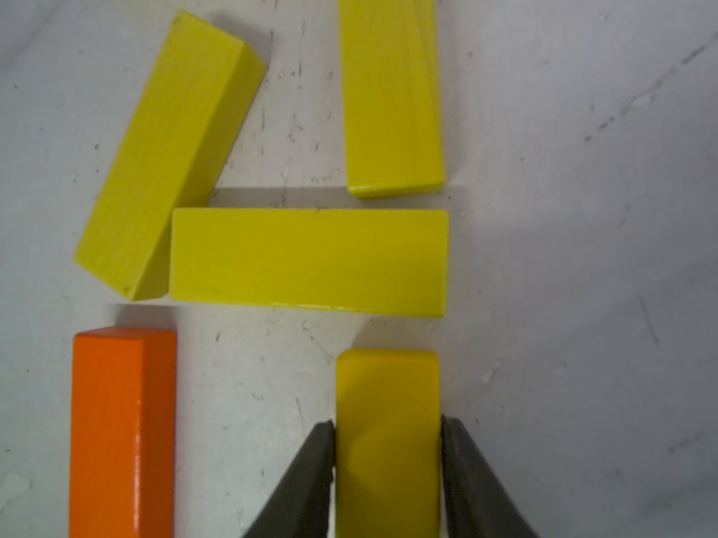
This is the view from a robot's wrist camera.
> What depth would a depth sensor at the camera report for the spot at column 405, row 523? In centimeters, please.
8.6cm.
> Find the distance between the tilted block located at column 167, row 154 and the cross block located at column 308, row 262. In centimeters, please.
6.1cm.
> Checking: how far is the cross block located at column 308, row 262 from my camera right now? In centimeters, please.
9.8cm.
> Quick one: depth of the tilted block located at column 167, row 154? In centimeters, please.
11.1cm.
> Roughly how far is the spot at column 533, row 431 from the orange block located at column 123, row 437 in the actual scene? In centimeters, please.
13.4cm.
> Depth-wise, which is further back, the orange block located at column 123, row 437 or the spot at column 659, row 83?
The orange block located at column 123, row 437.
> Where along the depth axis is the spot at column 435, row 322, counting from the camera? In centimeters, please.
10.2cm.
